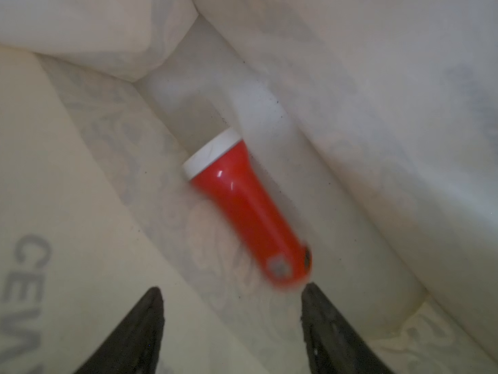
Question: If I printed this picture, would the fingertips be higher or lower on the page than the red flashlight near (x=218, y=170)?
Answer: lower

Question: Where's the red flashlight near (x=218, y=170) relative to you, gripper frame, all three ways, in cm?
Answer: 1.0 cm to the left, 1.6 cm up and 7.8 cm forward

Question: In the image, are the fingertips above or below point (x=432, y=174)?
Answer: below

